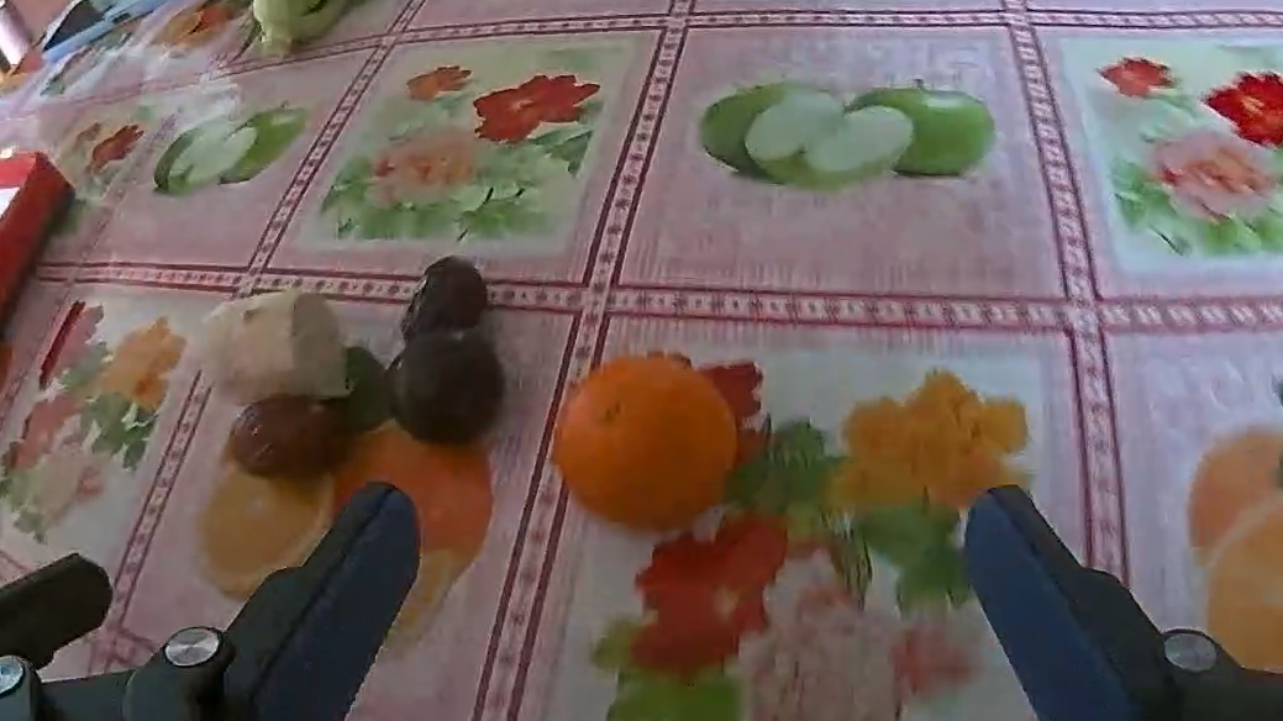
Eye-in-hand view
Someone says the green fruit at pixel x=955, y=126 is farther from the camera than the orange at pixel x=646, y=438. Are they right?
yes

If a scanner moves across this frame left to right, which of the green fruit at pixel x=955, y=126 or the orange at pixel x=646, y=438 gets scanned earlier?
the orange

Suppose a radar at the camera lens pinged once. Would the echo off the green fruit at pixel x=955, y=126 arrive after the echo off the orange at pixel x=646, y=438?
yes

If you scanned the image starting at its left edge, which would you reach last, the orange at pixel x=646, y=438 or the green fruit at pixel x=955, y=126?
the green fruit

